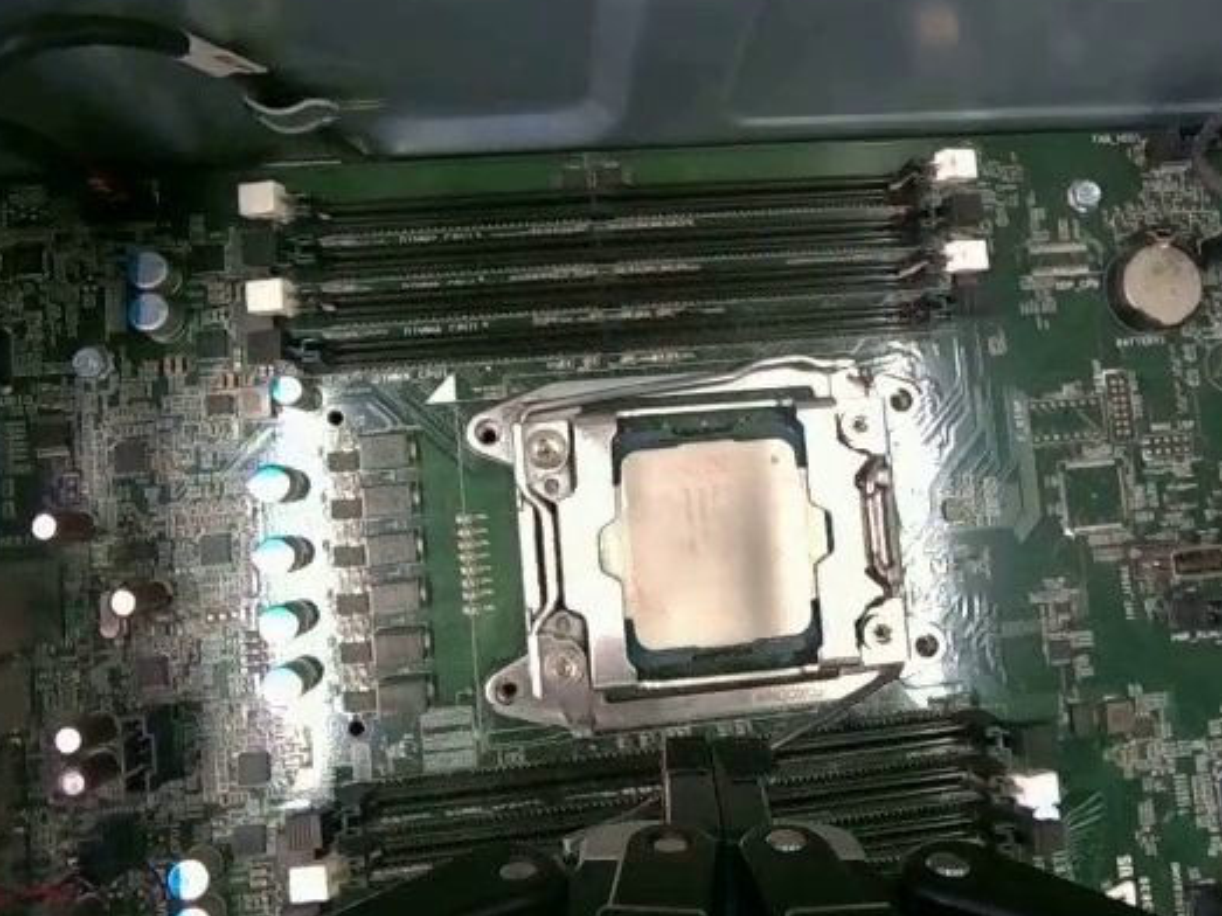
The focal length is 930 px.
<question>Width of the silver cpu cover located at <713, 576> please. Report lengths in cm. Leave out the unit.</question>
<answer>8.1</answer>
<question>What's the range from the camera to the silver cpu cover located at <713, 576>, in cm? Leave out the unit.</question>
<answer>19.7</answer>
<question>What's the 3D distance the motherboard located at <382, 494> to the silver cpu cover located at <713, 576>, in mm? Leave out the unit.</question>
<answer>72</answer>
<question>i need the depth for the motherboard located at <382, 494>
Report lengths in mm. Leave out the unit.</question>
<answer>193</answer>
